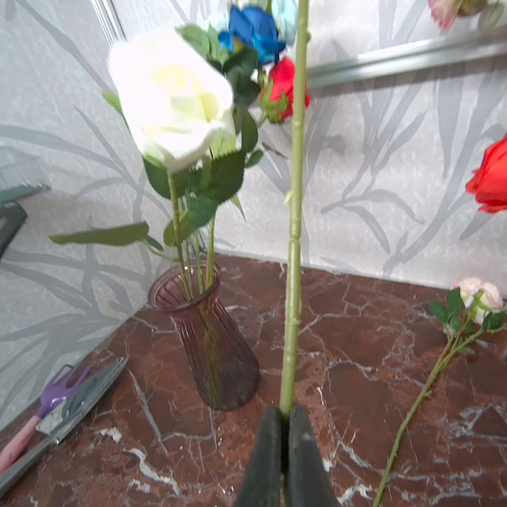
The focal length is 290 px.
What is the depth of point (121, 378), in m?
0.55
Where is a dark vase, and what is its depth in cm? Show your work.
Location: (224, 366)
Edge pixels: (175, 267), (243, 403)
Size in the image = sqrt((243 - 175)^2 + (403 - 267)^2) = 152 px
Physical size ≈ 22.4 cm
Distance = focal length * physical size / size in the image = 290 * 22.4 / 152 = 42.7 cm
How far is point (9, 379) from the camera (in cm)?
58.9
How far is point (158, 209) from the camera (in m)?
0.83
